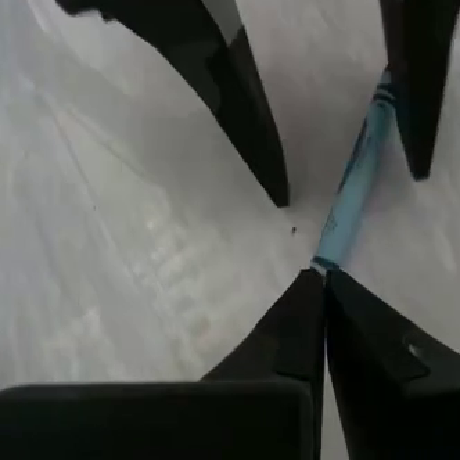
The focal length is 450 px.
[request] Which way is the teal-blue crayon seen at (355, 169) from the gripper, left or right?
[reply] Right for the teal-blue crayon seen at (355, 169).
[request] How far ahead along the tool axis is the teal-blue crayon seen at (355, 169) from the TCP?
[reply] About 0.05 m along the axis.
